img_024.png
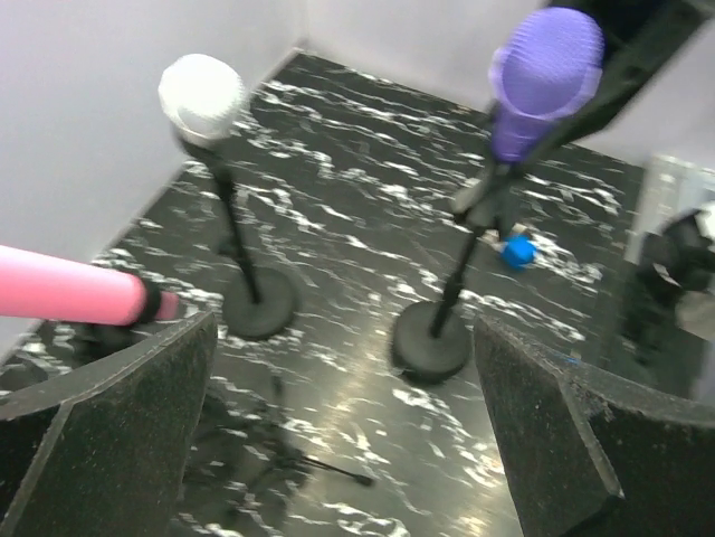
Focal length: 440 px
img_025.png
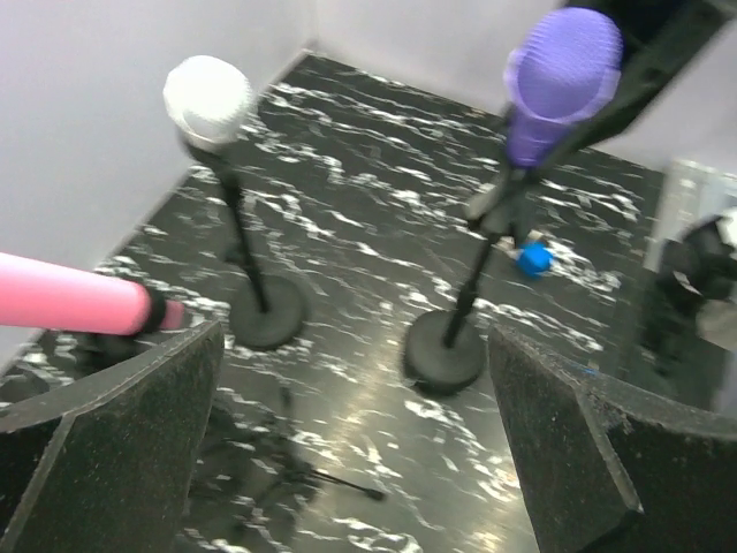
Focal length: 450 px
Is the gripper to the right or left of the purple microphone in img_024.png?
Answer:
Left
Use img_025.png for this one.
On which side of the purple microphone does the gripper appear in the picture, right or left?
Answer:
Left
